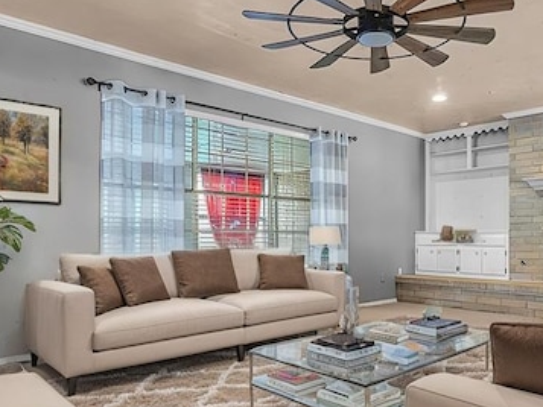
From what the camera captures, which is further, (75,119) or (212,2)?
(75,119)

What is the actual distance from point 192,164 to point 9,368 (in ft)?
7.31

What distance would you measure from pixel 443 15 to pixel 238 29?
1.74 meters

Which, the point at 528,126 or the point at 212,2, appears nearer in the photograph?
the point at 212,2

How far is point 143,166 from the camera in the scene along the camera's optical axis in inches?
170

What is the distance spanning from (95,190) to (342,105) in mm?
2935

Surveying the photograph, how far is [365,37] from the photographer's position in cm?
262

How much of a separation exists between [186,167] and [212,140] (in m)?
0.41

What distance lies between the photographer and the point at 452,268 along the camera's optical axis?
6.22 metres

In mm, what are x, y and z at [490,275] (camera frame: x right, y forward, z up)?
(2814, 5792, -923)

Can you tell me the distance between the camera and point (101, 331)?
3.03m

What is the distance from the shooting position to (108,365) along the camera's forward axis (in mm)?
3045

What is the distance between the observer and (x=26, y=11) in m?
3.71

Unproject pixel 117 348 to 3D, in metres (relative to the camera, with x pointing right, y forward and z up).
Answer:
(-0.92, 3.08, -0.90)

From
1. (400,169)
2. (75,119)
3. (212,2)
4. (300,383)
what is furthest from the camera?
(400,169)

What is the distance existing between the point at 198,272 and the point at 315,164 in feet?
7.29

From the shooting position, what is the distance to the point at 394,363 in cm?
219

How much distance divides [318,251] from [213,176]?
1.49m

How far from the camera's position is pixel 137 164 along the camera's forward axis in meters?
4.31

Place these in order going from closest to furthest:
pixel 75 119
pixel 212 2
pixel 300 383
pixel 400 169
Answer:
1. pixel 300 383
2. pixel 212 2
3. pixel 75 119
4. pixel 400 169

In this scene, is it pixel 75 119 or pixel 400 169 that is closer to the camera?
pixel 75 119

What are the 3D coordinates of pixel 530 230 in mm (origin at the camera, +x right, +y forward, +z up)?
(3157, 5470, -315)

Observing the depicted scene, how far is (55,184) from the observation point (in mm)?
3981
